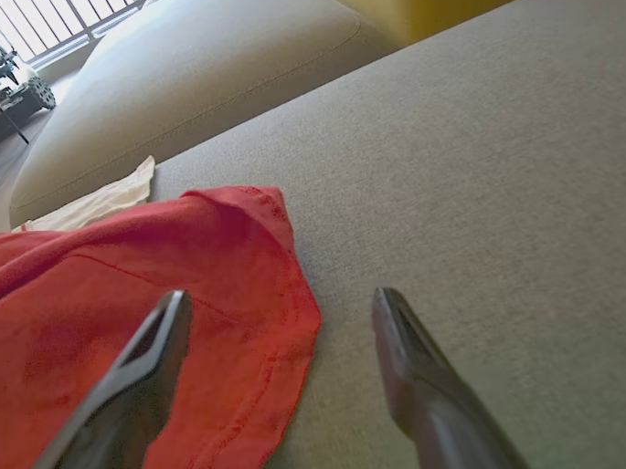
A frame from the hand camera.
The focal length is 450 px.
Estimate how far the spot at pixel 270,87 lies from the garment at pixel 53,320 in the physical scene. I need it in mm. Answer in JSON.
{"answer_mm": 423}

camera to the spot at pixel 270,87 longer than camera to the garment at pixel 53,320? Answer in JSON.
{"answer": true}

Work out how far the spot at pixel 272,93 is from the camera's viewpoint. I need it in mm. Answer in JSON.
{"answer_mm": 527}

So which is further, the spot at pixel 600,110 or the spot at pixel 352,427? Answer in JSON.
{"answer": "spot at pixel 600,110"}

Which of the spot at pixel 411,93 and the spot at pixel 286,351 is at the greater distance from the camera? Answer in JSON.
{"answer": "spot at pixel 411,93"}

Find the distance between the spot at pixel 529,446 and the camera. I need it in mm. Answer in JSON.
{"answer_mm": 120}

